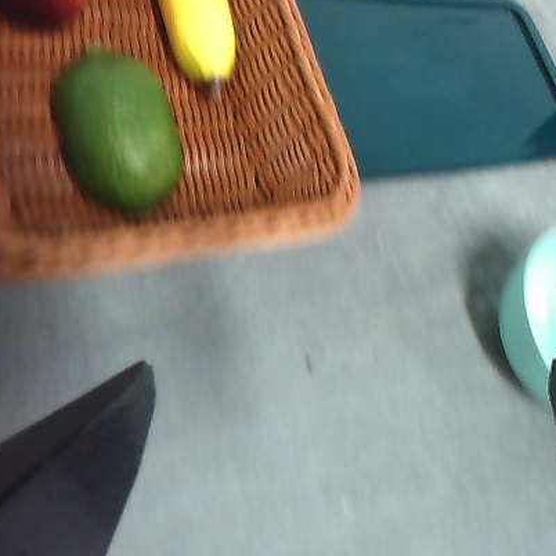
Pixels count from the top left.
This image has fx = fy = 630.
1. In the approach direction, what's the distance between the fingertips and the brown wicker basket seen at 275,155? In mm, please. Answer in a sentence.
The forward offset of the brown wicker basket seen at 275,155 from the gripper's fingertips along the approach axis is 248 millimetres.
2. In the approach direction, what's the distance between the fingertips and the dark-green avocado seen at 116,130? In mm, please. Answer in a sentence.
The forward offset of the dark-green avocado seen at 116,130 from the gripper's fingertips along the approach axis is 178 millimetres.
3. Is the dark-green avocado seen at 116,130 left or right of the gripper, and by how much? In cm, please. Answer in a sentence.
Compared with the fingertips, the dark-green avocado seen at 116,130 sits off to the side by 10.9 centimetres left.
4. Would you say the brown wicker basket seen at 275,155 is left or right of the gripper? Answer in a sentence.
Relative to the gripper, the brown wicker basket seen at 275,155 is on the left.
